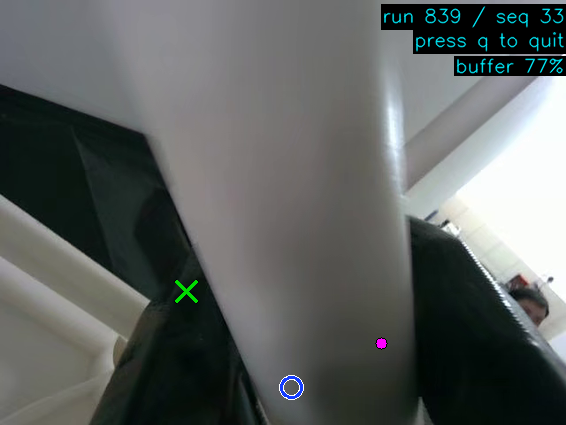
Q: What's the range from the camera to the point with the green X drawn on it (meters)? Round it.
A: 0.06
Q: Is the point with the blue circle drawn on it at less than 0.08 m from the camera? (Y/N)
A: Y
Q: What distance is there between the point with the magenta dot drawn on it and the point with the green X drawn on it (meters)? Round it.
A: 0.03
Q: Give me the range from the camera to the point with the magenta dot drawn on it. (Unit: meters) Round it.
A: 0.06
